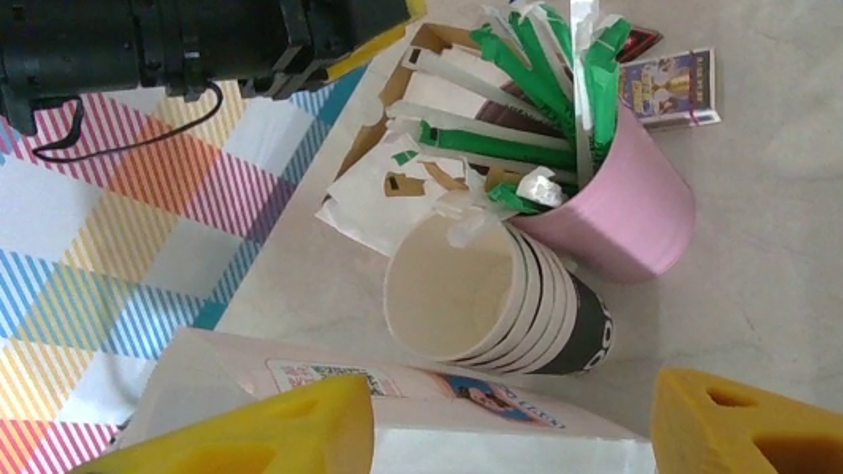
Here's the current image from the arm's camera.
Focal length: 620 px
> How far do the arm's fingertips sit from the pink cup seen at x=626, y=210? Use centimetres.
The pink cup seen at x=626, y=210 is 29.9 centimetres away.
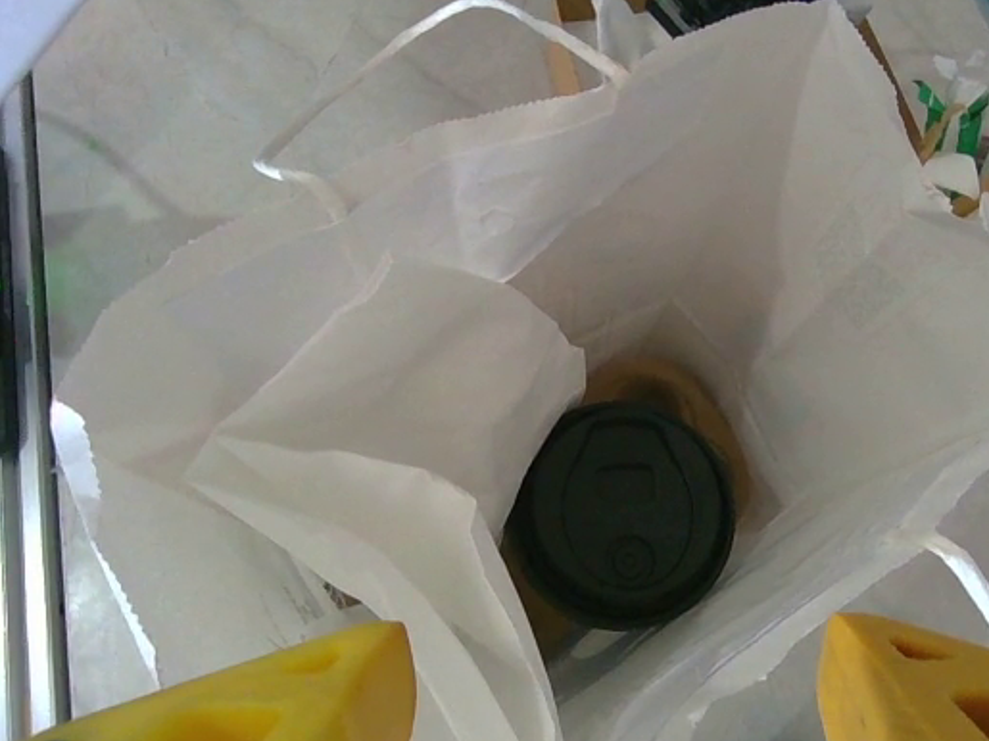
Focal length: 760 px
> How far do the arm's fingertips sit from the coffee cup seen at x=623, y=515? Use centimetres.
The coffee cup seen at x=623, y=515 is 18.8 centimetres away.
